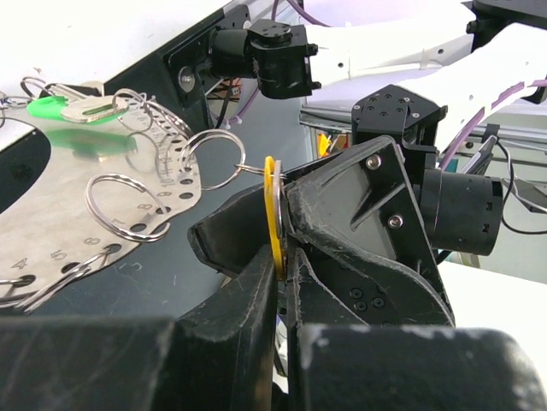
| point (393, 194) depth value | 6.4 inches |
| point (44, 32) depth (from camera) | 12.6 inches |
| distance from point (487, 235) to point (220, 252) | 7.2 inches |
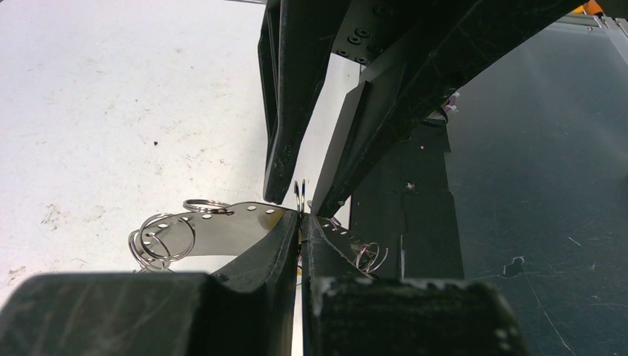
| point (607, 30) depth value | 26.6 inches |
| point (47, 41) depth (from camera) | 22.0 inches |
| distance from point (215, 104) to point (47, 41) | 13.8 inches |
